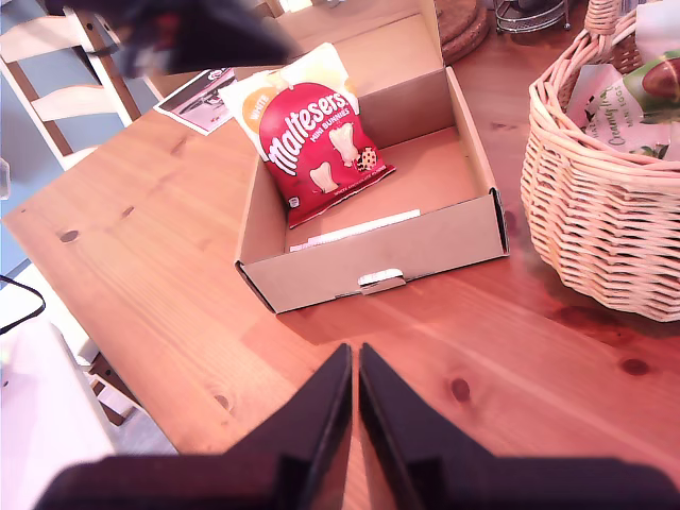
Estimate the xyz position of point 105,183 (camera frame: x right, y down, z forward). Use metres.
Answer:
(-0.356, -0.110, 0.712)

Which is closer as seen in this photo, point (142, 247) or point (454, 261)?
point (454, 261)

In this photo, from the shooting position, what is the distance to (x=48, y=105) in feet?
3.412

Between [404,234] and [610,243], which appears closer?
[610,243]

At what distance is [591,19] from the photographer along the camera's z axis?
1.001 ft

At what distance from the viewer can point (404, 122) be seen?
1.650 ft

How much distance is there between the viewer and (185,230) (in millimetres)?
548

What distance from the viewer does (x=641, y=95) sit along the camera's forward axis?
11.17 inches

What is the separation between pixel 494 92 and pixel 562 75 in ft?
0.784

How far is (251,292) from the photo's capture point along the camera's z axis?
43.8cm

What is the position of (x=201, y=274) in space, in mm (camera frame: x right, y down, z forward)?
(-146, 17, 483)

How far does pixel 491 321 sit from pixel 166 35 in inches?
10.54

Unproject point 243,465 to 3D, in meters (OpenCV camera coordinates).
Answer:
(-0.012, 0.024, 0.056)

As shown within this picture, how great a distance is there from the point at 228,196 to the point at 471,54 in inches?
13.63

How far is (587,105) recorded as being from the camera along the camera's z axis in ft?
1.046

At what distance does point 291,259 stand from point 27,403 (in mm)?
282

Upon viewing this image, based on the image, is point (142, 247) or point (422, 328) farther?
point (142, 247)

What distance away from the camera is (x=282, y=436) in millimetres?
83

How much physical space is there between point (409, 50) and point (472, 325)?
1.091 ft

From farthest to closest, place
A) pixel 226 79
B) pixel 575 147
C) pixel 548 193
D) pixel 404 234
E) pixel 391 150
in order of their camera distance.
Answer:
pixel 226 79 > pixel 391 150 > pixel 404 234 > pixel 548 193 > pixel 575 147

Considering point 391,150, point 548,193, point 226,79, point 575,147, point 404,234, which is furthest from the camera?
point 226,79

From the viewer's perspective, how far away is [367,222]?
0.447 m

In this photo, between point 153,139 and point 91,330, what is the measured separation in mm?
385
